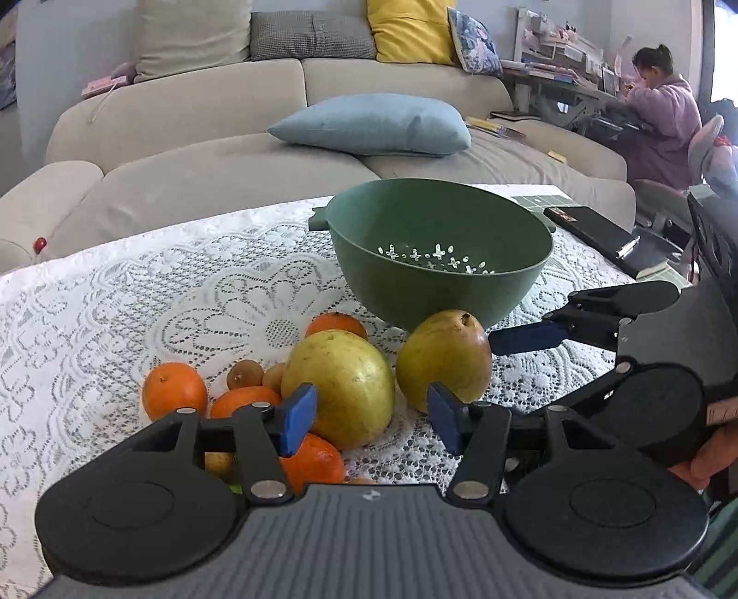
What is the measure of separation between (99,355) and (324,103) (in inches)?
29.23

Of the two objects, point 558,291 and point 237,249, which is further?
point 237,249

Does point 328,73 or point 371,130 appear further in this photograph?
point 328,73

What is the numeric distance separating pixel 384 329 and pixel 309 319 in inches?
2.53

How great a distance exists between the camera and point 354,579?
38 mm

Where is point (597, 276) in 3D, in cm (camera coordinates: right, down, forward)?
(29.4, -4.1, 37.7)

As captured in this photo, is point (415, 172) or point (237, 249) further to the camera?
point (415, 172)

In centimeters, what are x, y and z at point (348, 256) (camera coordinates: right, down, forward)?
(-1.6, -3.5, 23.5)

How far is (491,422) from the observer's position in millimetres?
95

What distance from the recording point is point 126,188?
0.572 m

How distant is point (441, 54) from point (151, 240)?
54.18 inches

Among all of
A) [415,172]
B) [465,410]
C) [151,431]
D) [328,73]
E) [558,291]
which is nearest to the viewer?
[151,431]

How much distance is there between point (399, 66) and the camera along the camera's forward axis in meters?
1.105

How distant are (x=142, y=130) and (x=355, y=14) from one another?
0.938 meters

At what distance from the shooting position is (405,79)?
1.128 metres

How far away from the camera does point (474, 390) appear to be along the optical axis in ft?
0.635

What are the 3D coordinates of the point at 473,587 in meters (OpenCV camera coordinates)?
(0.015, 0.040, 0.035)

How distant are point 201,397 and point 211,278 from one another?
0.176m

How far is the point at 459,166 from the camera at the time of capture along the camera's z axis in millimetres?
704

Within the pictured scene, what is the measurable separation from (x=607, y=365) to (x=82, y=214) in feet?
2.839

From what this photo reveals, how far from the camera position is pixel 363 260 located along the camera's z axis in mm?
223

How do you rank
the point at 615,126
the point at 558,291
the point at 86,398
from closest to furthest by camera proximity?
1. the point at 86,398
2. the point at 558,291
3. the point at 615,126

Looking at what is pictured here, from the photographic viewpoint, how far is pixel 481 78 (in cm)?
123.8
